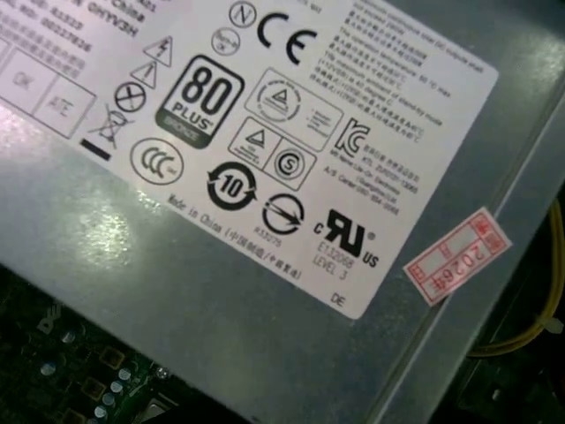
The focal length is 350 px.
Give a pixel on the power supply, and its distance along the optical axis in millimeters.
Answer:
[265, 176], 50 millimeters

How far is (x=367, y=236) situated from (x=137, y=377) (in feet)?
0.593

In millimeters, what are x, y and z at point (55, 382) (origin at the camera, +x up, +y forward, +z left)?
(-88, 183, 121)

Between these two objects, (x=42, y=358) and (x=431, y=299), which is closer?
(x=431, y=299)

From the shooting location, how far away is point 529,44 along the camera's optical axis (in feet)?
0.170

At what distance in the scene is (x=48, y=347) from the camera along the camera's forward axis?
0.184 metres

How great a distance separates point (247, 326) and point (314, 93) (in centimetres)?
3.5

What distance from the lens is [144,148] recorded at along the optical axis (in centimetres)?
5.0

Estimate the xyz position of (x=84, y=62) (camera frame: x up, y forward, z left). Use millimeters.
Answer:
(22, 50, 29)

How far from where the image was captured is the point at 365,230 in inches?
1.96

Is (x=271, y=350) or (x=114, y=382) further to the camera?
(x=114, y=382)

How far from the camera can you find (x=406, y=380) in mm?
49

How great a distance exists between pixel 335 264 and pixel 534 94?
0.128 ft

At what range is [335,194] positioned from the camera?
50 mm

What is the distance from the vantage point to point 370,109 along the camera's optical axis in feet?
0.166

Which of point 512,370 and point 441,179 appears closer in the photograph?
point 441,179

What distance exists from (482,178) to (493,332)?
189 mm

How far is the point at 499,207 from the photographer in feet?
0.165
